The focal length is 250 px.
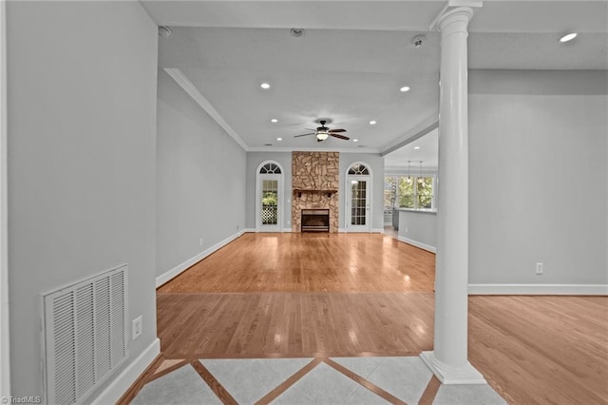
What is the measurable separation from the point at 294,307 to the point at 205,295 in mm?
1081

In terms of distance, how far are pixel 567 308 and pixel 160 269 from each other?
15.2 ft

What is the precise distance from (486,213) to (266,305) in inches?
109

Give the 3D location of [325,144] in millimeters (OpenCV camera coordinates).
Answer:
(672, -1806, 7840)

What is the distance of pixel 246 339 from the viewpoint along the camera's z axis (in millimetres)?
2018

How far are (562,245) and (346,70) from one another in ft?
11.0

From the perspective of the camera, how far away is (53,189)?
3.50ft

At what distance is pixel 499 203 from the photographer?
298 centimetres

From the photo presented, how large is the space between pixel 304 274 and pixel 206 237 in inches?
83.7

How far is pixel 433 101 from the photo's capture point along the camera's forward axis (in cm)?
432

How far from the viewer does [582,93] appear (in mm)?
3025

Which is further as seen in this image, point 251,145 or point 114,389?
point 251,145

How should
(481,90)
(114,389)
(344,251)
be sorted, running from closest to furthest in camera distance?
(114,389) → (481,90) → (344,251)

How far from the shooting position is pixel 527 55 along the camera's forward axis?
8.93 feet

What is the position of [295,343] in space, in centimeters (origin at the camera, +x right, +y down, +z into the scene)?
(-6, 111, 196)

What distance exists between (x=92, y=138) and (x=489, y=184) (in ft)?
12.2

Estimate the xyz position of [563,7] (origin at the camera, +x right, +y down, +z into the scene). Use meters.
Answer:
(1.76, -1.32, 1.69)

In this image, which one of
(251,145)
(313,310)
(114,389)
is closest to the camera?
(114,389)

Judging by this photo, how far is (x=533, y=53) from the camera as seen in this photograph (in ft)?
8.83

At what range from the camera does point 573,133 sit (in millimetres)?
3016

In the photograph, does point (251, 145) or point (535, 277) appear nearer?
point (535, 277)

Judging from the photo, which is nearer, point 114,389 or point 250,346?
point 114,389

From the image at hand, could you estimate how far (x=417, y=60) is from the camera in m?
2.77
